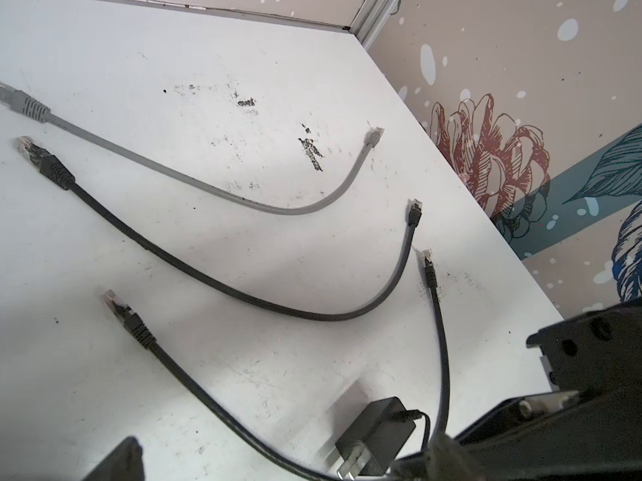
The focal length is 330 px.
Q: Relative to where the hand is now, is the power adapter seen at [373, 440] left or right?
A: right
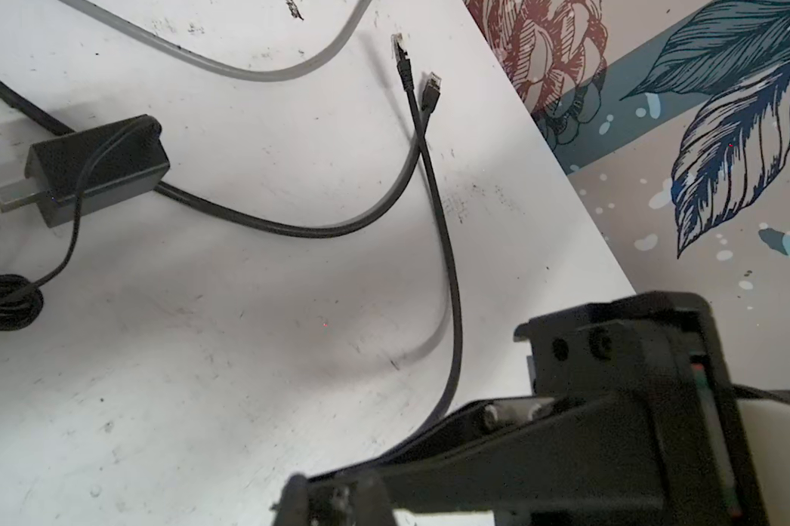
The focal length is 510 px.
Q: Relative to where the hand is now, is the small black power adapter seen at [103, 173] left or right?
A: left
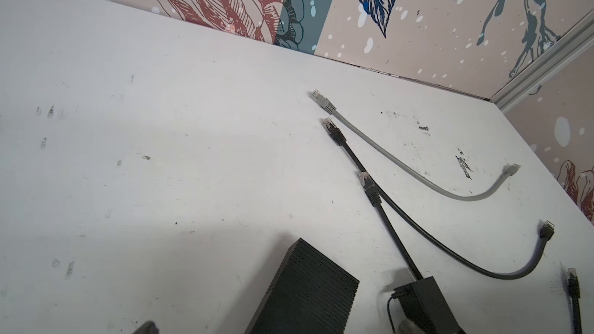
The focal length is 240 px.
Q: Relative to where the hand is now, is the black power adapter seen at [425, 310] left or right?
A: right
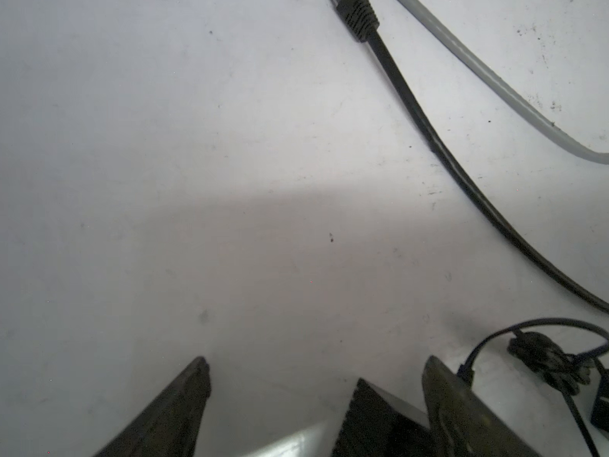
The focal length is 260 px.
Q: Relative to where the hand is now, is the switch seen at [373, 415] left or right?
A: right
